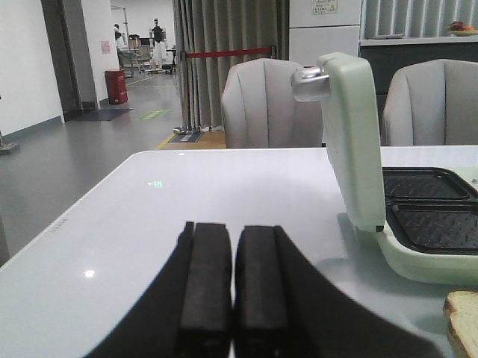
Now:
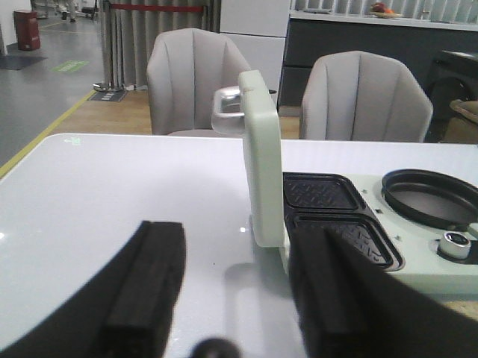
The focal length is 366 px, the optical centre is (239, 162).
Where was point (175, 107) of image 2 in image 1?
[248, 134]
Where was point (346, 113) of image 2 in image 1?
[434, 125]
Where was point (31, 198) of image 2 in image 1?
[119, 203]
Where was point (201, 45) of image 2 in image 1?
[271, 72]
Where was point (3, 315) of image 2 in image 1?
[91, 300]
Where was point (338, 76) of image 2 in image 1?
[421, 86]
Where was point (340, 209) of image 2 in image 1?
[446, 198]
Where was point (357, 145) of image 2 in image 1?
[454, 148]
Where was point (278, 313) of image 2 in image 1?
[382, 309]
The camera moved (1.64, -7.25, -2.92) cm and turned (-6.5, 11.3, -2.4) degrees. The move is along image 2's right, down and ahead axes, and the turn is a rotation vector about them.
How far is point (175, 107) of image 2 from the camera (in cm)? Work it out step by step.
In image 1: (248, 134)
Lens distortion: small
Corrected for the turn = (248, 134) rotated by (6.5, -11.3, 2.4) degrees = (177, 90)
Shift in y = 90 − 107 = -17 px
Pixels from centre = 90 − 162 = -72 px
Depth = (focal length × move down − pixels from centre × move ahead) / shift = (366 × (-7.25) − (-72) × (-2.92)) / (-17) = (-2653.5 − 210.24) / (-17) = -2863.74 / (-17) = 168.5 cm
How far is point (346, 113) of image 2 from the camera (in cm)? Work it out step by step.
In image 1: (434, 125)
Lens distortion: small
Corrected for the turn = (434, 125) rotated by (6.5, -11.3, 2.4) degrees = (353, 93)
Shift in y = 93 − 113 = -20 px
Pixels from centre = 93 − 162 = -69 px
Depth = (focal length × move down − pixels from centre × move ahead) / shift = (366 × (-7.25) − (-69) × (-2.92)) / (-20) = (-2653.5 − 201.48) / (-20) = -2854.98 / (-20) = 142.7 cm
